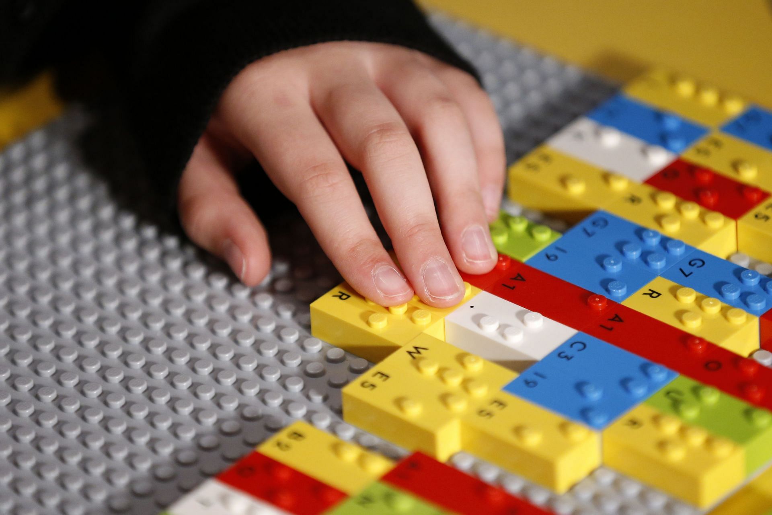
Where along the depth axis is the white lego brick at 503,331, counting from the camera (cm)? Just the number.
42.0

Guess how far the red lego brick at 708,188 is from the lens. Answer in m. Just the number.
0.471

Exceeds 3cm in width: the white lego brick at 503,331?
No.

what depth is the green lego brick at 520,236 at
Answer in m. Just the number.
0.459

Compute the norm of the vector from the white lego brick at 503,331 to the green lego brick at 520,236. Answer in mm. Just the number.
47

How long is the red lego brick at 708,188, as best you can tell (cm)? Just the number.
3.1

